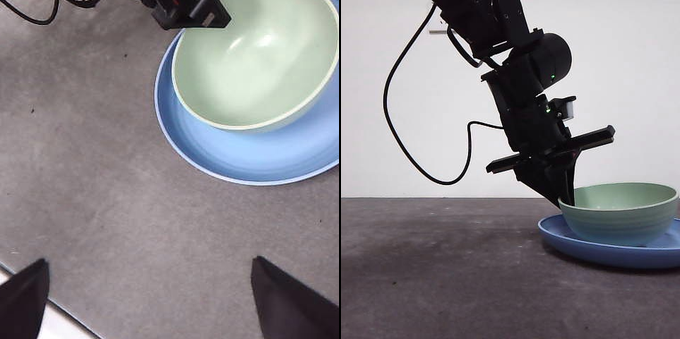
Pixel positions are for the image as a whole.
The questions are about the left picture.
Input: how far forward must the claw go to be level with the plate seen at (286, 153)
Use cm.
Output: Roughly 22.7 cm.
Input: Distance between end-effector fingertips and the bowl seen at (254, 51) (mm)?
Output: That's about 310 mm.
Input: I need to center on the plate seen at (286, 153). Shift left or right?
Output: The answer is right.
